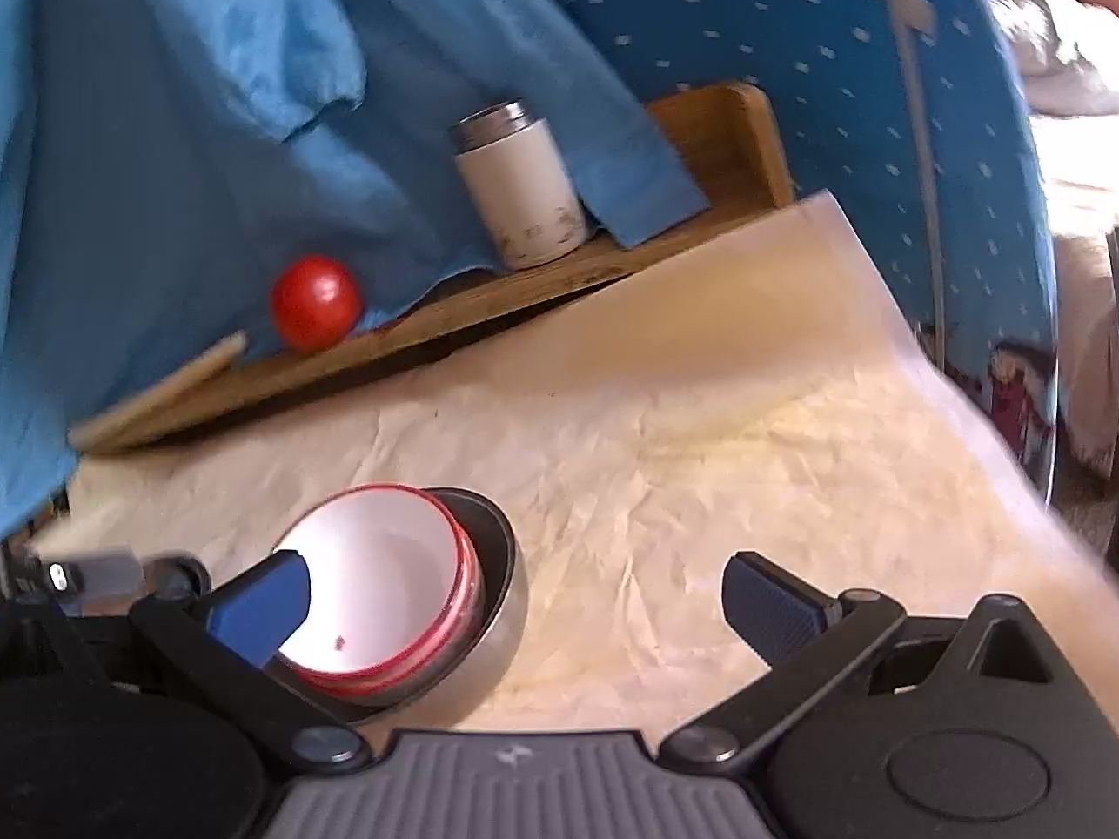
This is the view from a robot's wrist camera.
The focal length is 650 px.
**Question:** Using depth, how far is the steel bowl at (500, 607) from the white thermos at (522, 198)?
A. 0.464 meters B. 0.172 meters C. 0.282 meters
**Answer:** C

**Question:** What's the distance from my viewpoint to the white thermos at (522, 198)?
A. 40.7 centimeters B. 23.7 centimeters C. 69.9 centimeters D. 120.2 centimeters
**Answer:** A

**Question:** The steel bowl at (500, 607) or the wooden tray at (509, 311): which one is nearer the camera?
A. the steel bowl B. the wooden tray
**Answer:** A

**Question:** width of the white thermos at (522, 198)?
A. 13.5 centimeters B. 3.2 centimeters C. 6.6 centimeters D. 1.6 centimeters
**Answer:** C

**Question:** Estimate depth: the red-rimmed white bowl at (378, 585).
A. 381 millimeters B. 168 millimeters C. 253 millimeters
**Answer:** C

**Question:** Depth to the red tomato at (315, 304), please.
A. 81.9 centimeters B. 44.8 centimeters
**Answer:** B

